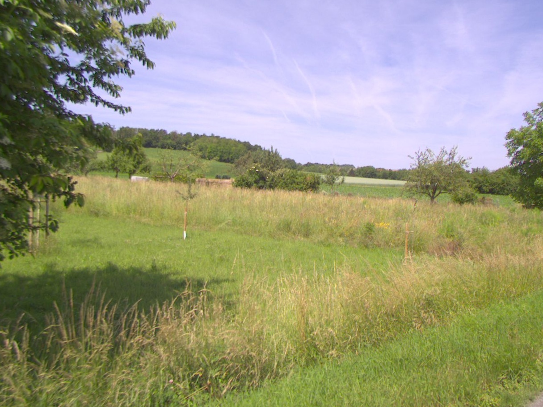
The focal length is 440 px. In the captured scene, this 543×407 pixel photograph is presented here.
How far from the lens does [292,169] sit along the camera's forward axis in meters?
51.1

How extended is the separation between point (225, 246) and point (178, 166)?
36342 millimetres

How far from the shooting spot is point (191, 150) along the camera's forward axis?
2127 inches

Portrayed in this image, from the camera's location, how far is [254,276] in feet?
36.1

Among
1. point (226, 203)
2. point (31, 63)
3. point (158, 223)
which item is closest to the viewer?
point (31, 63)

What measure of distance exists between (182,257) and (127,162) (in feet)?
159

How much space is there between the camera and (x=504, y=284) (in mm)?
8049

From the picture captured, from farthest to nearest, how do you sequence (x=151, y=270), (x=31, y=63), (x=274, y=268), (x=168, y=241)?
(x=168, y=241) > (x=274, y=268) > (x=151, y=270) > (x=31, y=63)

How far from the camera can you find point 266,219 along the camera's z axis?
19.5 meters

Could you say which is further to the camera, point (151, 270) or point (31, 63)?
point (151, 270)

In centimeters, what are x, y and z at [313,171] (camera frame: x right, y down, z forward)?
(496, -364, 5222)

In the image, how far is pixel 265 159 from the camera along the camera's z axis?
57.8 meters

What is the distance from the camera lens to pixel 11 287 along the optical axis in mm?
9370

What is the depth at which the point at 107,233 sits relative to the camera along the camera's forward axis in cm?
1732

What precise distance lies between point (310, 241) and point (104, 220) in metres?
10.4

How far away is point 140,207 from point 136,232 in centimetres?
450

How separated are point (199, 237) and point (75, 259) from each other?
537 centimetres

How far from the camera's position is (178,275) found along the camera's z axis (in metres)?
11.0

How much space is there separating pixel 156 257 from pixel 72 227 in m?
7.88

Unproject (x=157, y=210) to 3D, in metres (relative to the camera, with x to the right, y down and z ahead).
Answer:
(-5.49, 0.34, 21.38)

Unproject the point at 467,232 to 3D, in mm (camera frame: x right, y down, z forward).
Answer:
(6700, 977, 15181)

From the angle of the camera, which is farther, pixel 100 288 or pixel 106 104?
pixel 100 288

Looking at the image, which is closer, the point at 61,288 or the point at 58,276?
the point at 61,288
